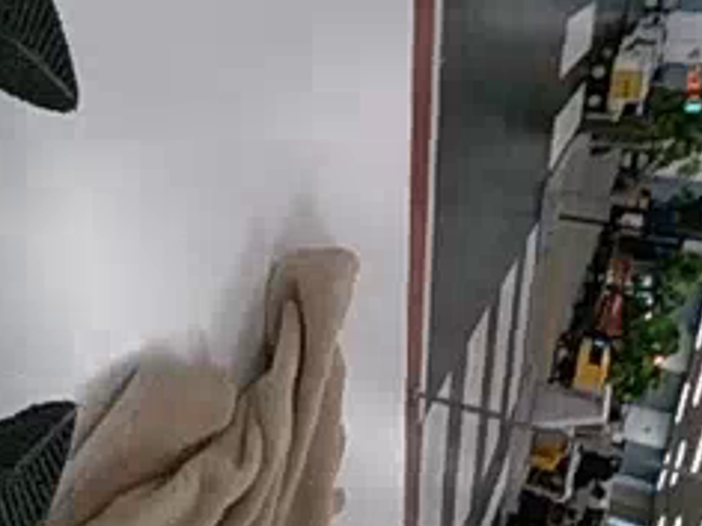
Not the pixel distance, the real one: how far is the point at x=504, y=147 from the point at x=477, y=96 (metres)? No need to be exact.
Straight line: 0.99 m.

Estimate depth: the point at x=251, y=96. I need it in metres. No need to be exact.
0.40 m, roughly.

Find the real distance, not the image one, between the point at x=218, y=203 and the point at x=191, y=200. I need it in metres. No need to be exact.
Looks like 0.02 m.

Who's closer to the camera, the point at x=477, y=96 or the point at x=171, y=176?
The point at x=171, y=176 is closer to the camera.

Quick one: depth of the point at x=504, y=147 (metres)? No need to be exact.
Somewhere near 4.71 m.

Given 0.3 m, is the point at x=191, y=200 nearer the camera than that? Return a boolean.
False

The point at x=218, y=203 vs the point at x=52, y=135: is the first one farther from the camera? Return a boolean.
True

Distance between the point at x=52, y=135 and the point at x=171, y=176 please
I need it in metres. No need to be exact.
Roughly 0.08 m in a straight line.

